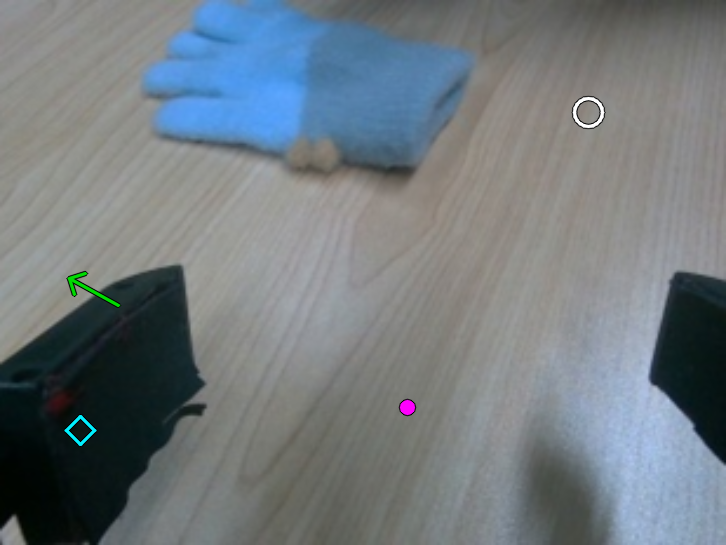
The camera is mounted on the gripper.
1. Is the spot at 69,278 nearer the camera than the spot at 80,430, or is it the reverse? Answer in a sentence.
Of the spot at 69,278 and the spot at 80,430, the shallower in depth is the spot at 80,430.
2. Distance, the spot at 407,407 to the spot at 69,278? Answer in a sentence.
The 3D distance between the spot at 407,407 and the spot at 69,278 comes to 4.3 in.
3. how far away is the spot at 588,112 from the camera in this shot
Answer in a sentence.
Measured from the camera, the spot at 588,112 is 7.2 in away.
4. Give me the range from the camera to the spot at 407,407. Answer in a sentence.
The camera depth at the spot at 407,407 is 4.8 in.
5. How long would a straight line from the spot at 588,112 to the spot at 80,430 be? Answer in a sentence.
The estimated distance from the spot at 80,430 to the spot at 588,112 is 7.4 in.
